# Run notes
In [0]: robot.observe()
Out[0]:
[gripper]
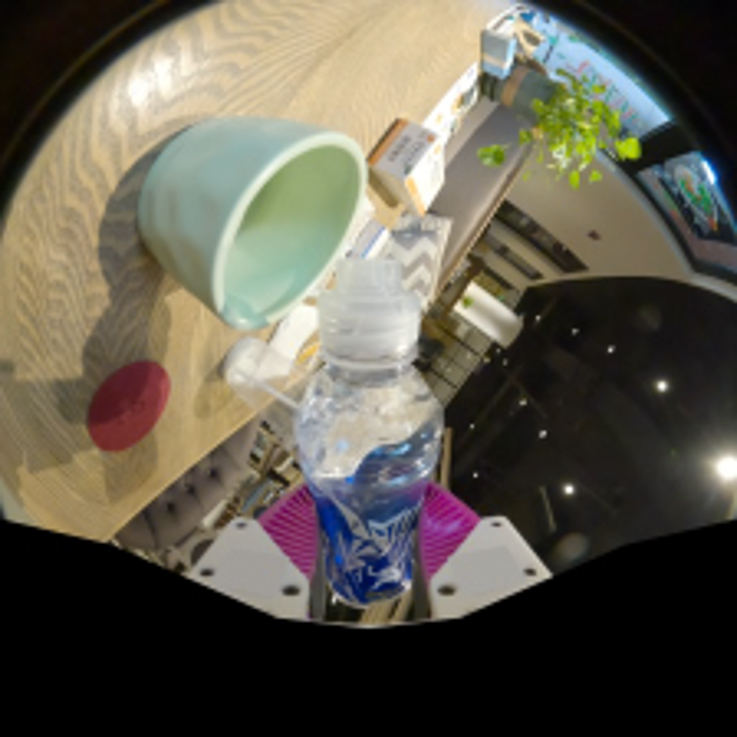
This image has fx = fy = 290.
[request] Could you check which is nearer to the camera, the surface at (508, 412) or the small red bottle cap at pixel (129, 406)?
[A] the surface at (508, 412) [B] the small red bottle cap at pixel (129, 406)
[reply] [B]
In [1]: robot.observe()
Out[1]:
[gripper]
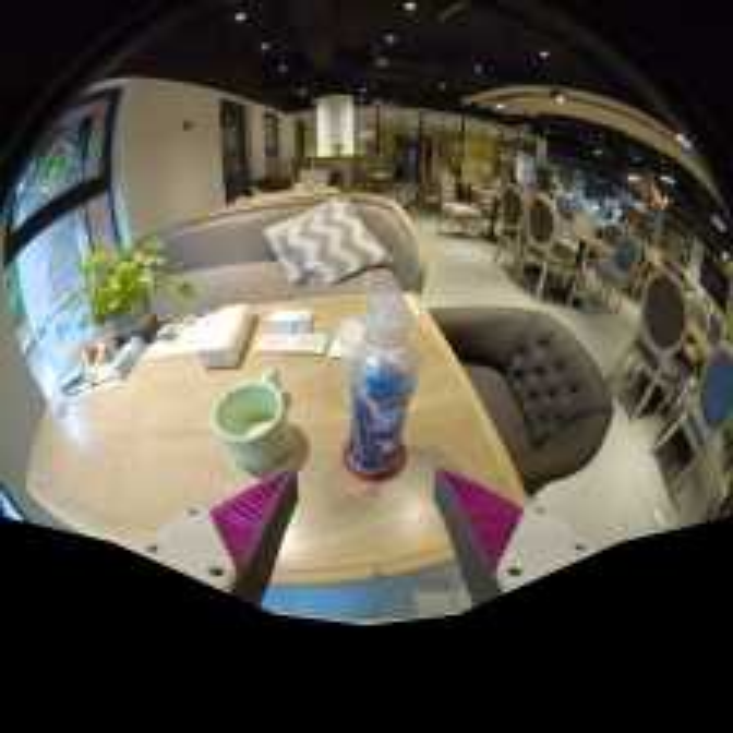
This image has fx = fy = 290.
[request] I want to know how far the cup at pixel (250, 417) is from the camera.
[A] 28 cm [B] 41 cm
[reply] [B]
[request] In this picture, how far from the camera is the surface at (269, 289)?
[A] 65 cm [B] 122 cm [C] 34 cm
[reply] [B]
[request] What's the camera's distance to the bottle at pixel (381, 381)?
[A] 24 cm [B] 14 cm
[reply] [A]
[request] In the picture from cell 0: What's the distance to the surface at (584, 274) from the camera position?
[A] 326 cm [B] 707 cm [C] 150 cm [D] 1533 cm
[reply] [A]
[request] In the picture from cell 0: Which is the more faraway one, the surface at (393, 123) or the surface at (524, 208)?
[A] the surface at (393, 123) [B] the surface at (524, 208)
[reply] [B]
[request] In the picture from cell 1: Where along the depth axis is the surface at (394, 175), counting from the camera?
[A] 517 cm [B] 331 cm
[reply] [A]
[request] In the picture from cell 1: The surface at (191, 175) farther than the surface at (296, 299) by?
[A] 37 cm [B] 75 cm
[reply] [B]
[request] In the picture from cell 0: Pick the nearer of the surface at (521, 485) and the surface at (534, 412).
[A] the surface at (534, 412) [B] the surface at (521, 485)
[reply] [B]
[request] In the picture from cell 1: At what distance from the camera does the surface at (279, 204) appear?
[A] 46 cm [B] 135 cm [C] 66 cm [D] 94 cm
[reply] [B]
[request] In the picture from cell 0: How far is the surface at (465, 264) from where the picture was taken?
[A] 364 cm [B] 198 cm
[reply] [A]
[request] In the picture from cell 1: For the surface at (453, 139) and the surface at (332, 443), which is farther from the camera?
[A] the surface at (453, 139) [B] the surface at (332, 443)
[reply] [A]
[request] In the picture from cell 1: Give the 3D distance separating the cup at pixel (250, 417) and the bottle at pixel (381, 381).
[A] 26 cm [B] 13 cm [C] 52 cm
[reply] [A]
